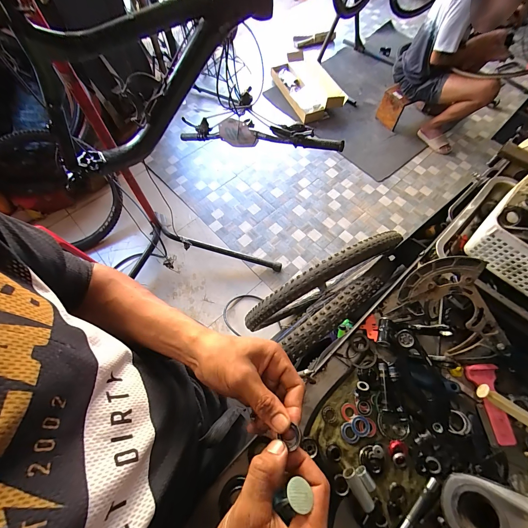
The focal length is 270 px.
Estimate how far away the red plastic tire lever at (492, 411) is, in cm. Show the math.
Opposite edges: (479, 364), (500, 446)
True size ≈ 14.2 cm
Size in pixels = √((500 − 479)² + (446 − 364)²) = 85 px
Depth = focal length × true size ÷ size in pixels = 270 × 14.2 ÷ 85 = 45.1 cm
